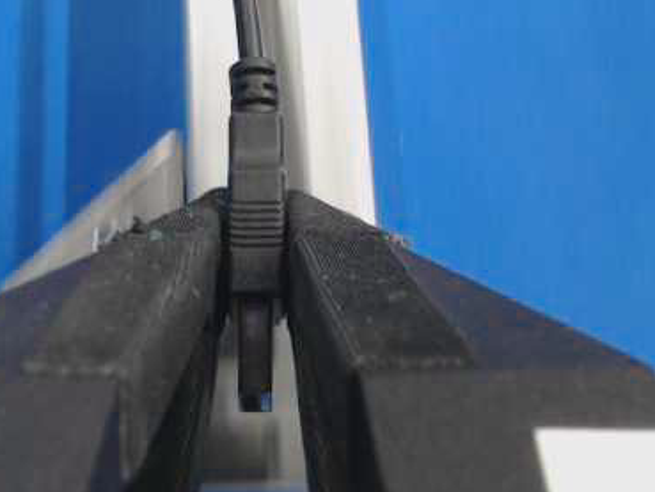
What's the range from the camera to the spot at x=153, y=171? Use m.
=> The depth is 0.192 m.
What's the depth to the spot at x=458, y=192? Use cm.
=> It's about 21.9 cm away.
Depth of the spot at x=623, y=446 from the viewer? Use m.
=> I'd say 0.070 m.
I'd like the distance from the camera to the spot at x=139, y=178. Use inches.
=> Estimated at 7.5 in.
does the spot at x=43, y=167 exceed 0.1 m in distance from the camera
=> yes
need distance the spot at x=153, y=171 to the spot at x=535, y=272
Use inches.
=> approx 2.9 in
